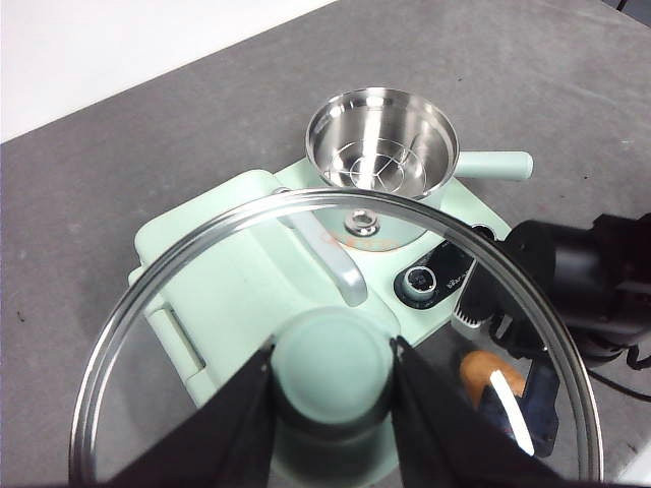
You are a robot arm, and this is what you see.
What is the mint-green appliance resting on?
A dark grey surface
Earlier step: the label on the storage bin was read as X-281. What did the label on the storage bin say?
The label said X-281.
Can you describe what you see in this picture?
A clear lid with a mint-green knob is held by black gripper fingers above a mint-green cooking appliance with a small metal pot on a dark grey surface, with another black gripper at the right.
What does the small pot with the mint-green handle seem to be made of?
Its body seems to be made of shiny metal, probably stainless steel.
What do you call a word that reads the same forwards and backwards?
A palindrome
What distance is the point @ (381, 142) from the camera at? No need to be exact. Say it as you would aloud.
Fifty-three centimetres
